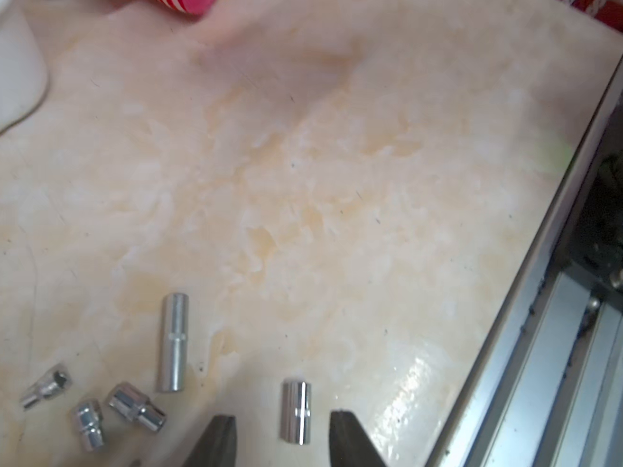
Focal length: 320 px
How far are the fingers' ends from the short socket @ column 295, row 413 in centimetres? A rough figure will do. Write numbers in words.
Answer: Seven centimetres.
